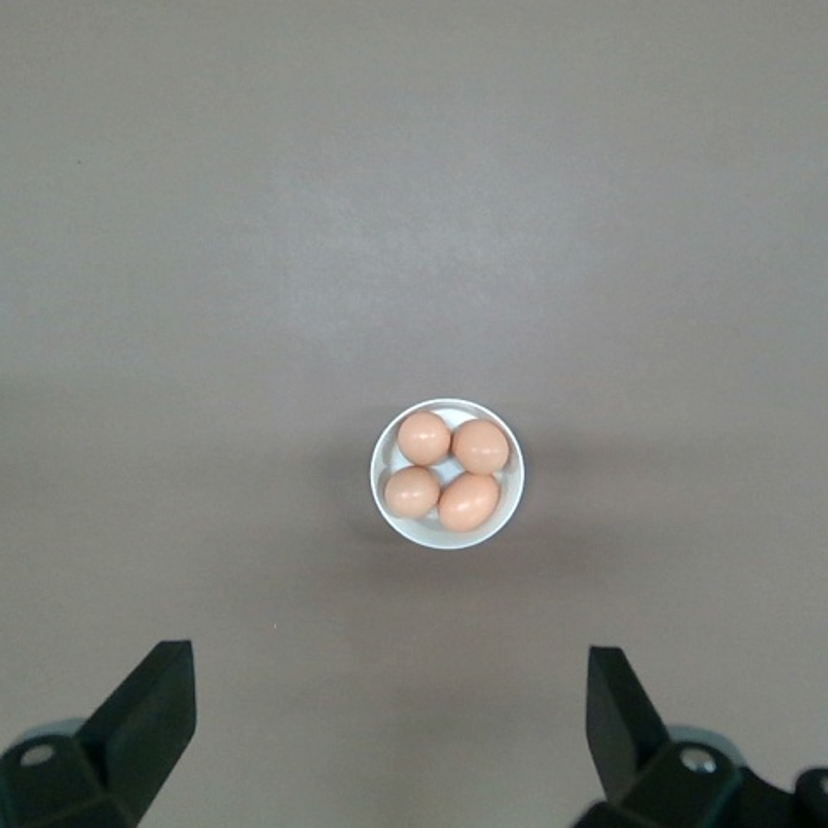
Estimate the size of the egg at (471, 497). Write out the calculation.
Real span ≈ 5.4 cm
Edges: (443, 526), (492, 477)
Span in the image = √((492 − 443)² + (526 − 477)²) = 69 px
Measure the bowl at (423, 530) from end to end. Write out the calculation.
Real span ≈ 12.0 cm
Edges: (393, 528), (501, 420)
Span in the image = √((501 − 393)² + (528 − 420)²) = 153 px
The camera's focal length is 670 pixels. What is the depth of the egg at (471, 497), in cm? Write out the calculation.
Distance = focal length × real span / span in the image = 670 × 5.4 / 69 = 52.4 cm
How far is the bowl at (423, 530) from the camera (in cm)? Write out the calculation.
Distance = focal length × real span / span in the image = 670 × 12.0 / 153 = 52.5 cm
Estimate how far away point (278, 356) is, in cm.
55.7
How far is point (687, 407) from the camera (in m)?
0.564
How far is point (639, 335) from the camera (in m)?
0.556
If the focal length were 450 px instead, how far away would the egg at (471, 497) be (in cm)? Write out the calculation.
Distance = focal length × real span / span in the image = 450 × 5.4 / 69 = 35.2 cm
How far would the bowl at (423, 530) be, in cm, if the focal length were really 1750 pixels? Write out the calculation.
Distance = focal length × real span / span in the image = 1750 × 12.0 / 153 = 137.3 cm
